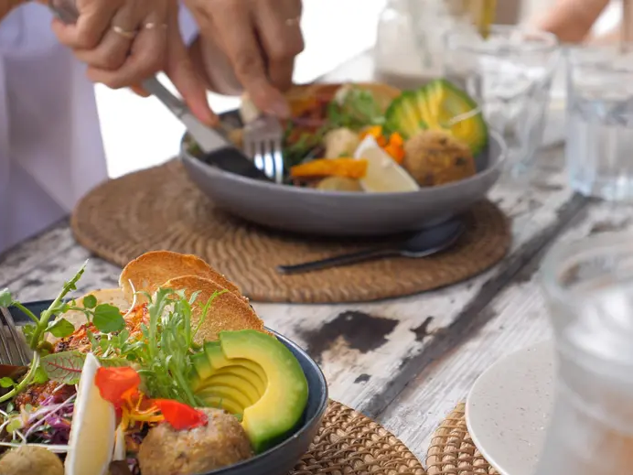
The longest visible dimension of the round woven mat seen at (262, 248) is 34.1 centimetres.
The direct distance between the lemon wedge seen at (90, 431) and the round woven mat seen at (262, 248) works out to 40.4 centimetres.
